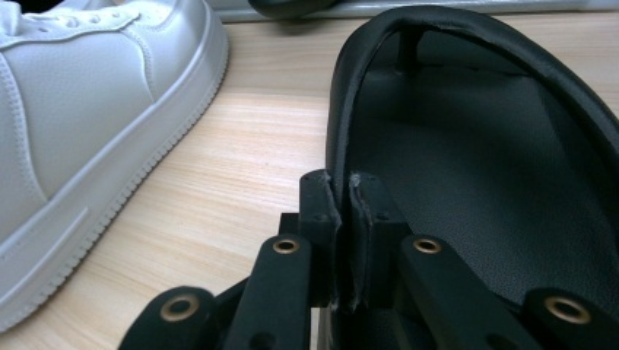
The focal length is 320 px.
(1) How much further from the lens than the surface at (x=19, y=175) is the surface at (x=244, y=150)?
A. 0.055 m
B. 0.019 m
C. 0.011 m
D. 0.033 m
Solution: A
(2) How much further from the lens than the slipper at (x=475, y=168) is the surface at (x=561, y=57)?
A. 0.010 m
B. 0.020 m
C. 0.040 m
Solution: C
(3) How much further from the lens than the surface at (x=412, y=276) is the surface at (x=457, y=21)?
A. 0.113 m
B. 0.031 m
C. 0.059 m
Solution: C
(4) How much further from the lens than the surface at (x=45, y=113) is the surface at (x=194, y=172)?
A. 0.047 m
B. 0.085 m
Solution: A
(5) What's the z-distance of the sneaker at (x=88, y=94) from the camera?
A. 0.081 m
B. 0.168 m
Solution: B
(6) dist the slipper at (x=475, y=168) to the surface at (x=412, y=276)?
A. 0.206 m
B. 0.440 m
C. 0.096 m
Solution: C
